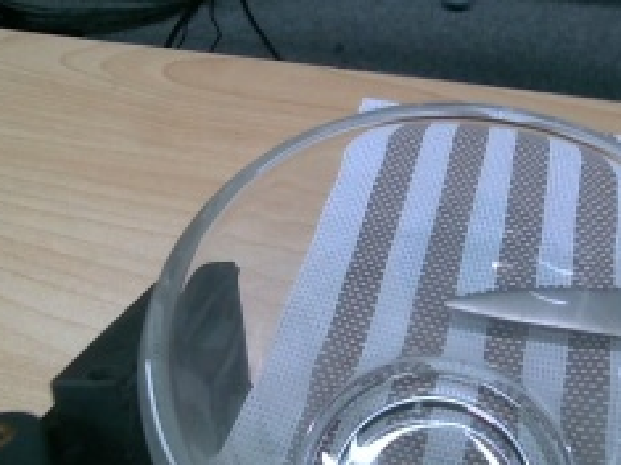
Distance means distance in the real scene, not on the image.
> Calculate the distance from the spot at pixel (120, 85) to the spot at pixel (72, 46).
41mm
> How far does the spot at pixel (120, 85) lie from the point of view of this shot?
248mm
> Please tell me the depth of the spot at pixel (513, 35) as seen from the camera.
1306mm
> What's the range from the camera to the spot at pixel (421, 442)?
124mm
